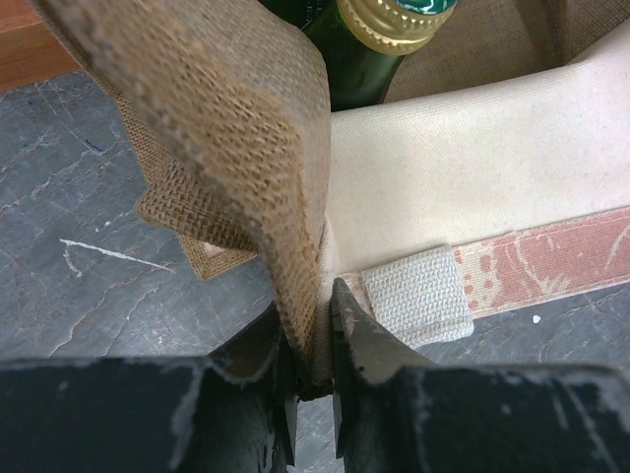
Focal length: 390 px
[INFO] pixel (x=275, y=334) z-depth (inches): 4
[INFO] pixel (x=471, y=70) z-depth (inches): 7
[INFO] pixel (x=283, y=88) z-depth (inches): 3
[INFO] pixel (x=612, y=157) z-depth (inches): 6
